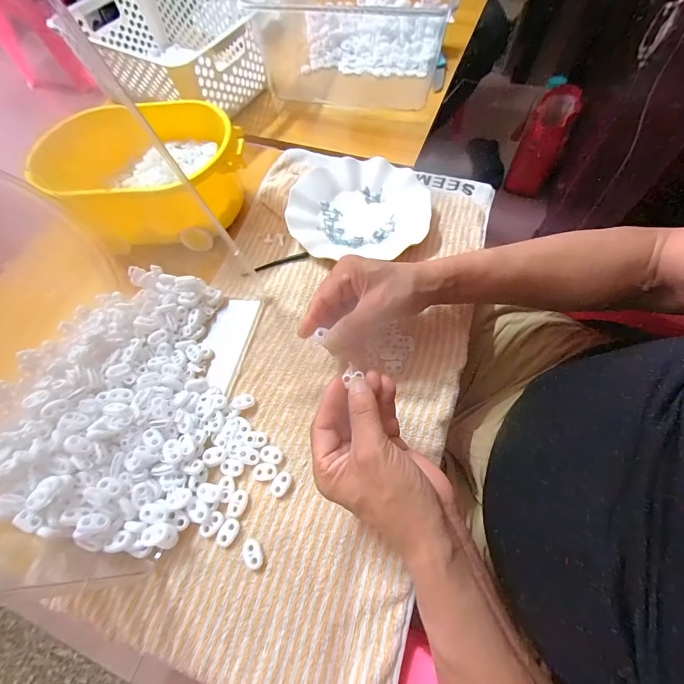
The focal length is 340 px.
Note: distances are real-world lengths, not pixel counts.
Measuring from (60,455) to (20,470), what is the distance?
0.085ft

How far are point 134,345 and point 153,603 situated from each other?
0.234 meters

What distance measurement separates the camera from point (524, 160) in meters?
1.118

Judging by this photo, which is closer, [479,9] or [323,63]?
[323,63]

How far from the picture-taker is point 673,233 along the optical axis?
1.048ft

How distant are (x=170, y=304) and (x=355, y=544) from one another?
31.4 cm

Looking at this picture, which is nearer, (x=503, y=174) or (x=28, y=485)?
(x=28, y=485)

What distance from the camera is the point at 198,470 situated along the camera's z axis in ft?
1.043

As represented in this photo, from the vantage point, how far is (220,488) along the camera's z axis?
0.314 m

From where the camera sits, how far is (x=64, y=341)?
334 mm

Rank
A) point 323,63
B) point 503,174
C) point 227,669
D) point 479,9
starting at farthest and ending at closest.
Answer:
point 503,174
point 479,9
point 323,63
point 227,669

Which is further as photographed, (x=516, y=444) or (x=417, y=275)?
(x=516, y=444)

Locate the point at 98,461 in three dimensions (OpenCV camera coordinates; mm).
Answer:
(-216, 106, 302)

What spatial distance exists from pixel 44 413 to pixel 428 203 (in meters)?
0.479

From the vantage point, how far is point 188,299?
38.7 cm

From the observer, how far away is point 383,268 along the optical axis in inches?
12.26

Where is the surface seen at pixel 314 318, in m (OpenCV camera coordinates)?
(-0.026, -0.022, 0.324)

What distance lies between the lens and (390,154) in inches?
21.39

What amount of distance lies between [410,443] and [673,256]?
0.948ft

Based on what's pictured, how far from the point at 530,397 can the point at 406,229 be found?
0.255 meters

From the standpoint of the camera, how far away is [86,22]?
580mm

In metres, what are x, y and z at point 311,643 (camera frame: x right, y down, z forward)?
(-0.024, 0.238, 0.269)

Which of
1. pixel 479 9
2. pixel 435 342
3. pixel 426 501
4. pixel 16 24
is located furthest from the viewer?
pixel 16 24
